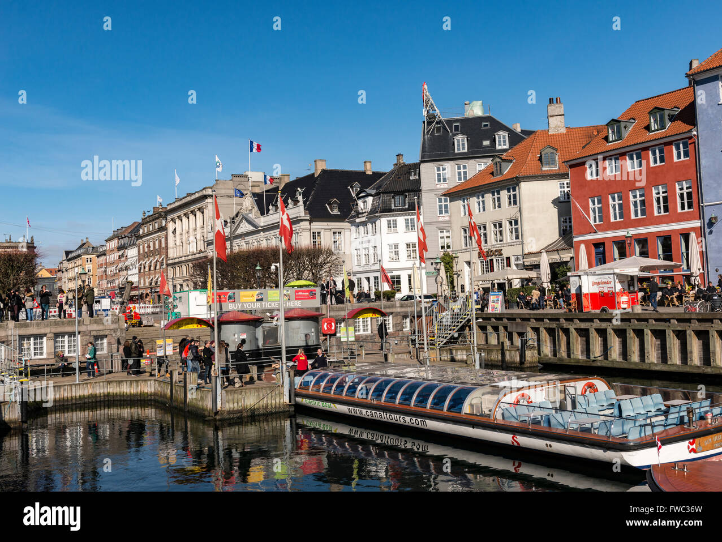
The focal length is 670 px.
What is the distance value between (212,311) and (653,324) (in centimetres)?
2313

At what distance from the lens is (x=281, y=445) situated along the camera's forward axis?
23.2 metres

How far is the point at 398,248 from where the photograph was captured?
73.4 m

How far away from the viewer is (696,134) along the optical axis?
42509 mm

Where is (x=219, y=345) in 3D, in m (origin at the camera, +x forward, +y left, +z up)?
(32.58, 6.85, -3.59)

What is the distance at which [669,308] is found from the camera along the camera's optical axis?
34460 millimetres

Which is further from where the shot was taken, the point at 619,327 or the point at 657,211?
the point at 657,211

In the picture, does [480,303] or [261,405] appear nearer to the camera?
[261,405]

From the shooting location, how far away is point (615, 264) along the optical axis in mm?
38713

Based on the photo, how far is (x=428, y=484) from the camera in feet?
57.7

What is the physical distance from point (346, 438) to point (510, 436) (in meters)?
6.67

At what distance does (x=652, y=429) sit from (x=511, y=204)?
4407 centimetres

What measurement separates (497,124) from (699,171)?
104 feet

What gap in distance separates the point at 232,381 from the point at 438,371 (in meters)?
9.46

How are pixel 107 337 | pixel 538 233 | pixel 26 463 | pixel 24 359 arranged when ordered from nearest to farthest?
pixel 26 463
pixel 24 359
pixel 107 337
pixel 538 233

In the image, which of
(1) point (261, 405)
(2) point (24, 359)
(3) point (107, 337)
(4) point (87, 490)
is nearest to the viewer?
(4) point (87, 490)

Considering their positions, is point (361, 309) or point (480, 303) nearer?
point (361, 309)

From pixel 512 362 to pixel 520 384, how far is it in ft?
67.9

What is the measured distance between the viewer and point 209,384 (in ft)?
92.3

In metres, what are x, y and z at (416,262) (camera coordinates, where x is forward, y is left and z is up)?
(75.17, -6.22, 0.95)

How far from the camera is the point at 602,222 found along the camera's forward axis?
164ft

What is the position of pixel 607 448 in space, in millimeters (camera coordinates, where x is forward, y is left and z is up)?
(16766, -6142, -4428)

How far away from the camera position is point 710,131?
1644 inches
